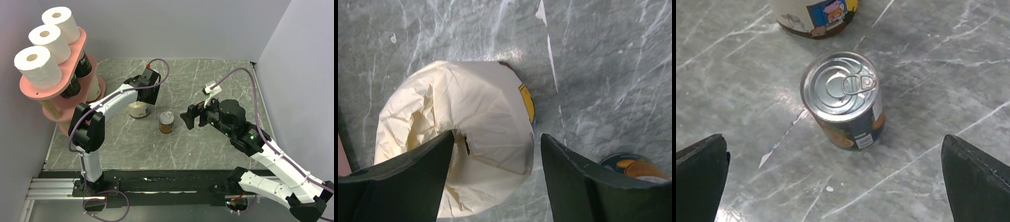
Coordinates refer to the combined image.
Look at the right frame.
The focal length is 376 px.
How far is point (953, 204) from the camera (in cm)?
13.3
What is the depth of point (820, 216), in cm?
41.4
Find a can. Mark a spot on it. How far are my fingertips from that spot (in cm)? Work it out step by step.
Where the fingertips would meet: at (832, 144), depth ≈ 14.9 cm
Can: at (844, 100), depth ≈ 34.6 cm
Ahead = object depth − fingertip depth = 34.6 − 14.9 = 19.7 cm
Right of the fingertips ≈ 0.4 cm
Down from the fingertips ≈ -1.6 cm
Straight-line distance = √(ahead² + right² + down²) = √(19.7² + 0.4² + (-1.6)²) = 19.8 cm
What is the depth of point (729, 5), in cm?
54.4
